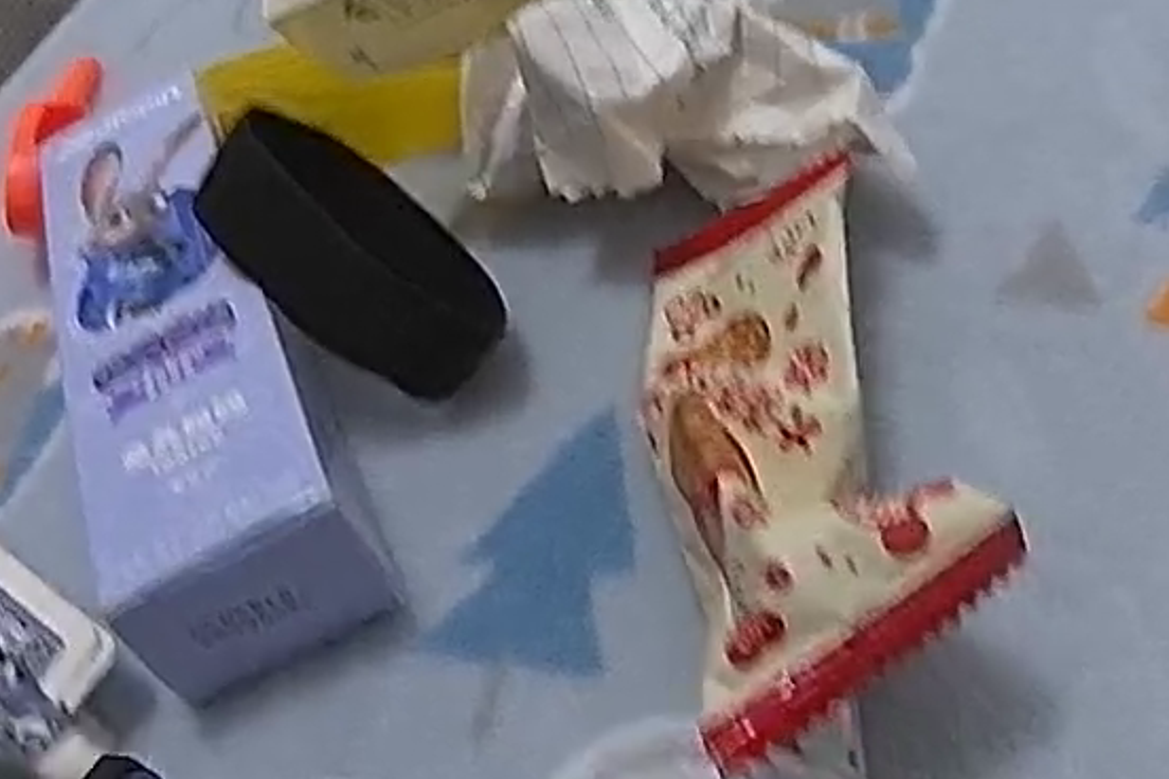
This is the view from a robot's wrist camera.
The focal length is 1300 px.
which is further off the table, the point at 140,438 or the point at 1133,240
the point at 140,438
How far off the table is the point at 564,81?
approx. 4.6 centimeters
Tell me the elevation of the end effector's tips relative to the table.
approx. 5.6 centimeters
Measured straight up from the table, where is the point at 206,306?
approx. 3.2 centimeters
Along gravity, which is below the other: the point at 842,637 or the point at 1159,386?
the point at 1159,386
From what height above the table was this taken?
approx. 17.7 centimeters
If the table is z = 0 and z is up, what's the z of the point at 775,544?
approx. 4.5 centimeters
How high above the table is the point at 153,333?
approx. 3.2 centimeters
